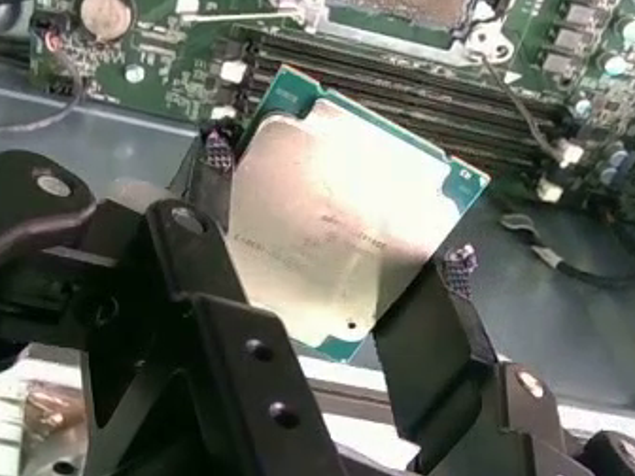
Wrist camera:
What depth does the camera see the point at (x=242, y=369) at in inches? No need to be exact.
3 inches
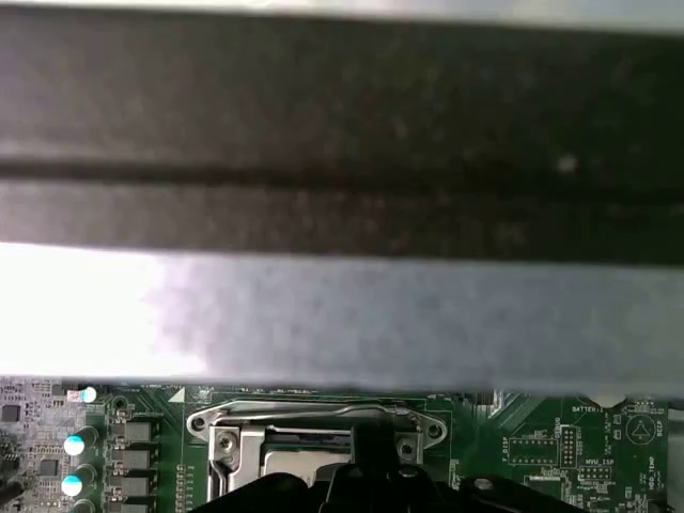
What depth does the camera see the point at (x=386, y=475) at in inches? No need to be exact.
4 inches
